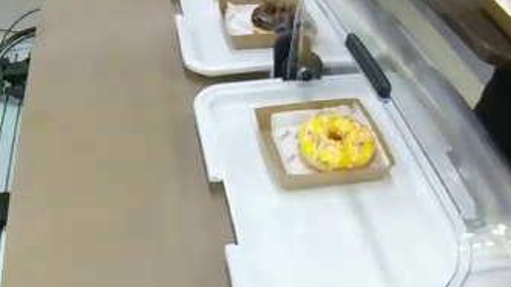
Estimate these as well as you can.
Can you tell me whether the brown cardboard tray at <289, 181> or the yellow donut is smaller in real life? yellow donut
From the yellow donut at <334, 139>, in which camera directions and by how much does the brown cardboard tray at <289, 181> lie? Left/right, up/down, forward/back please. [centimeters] 6.2 left / 5.4 down / 3.2 back
